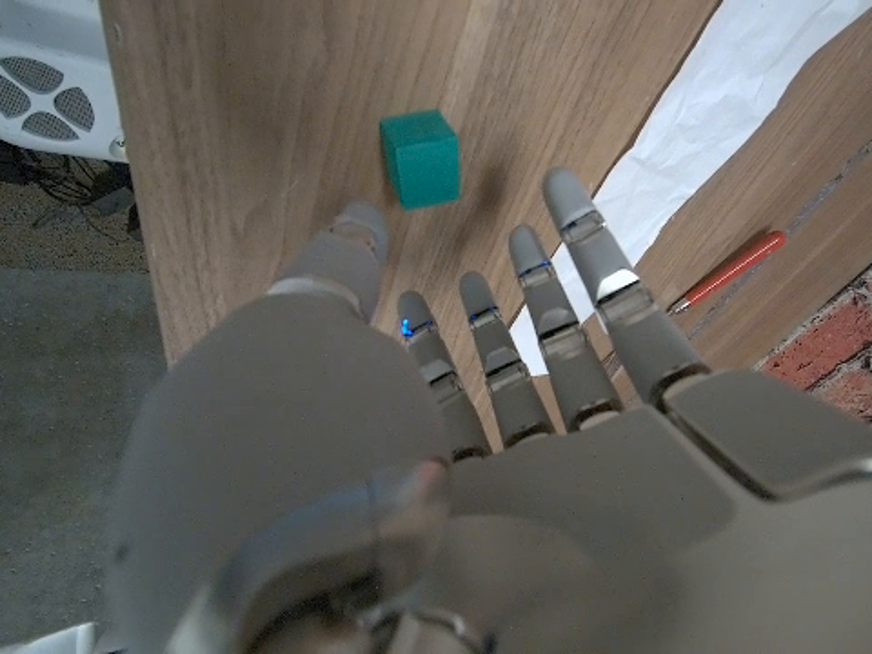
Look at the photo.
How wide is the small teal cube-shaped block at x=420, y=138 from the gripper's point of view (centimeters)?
Approx. 2.7cm
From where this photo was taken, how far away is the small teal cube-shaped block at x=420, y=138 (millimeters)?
Approx. 154mm
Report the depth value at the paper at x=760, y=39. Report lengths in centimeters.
Approx. 20.9cm
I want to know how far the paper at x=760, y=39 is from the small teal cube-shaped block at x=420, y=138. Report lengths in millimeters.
Approx. 191mm
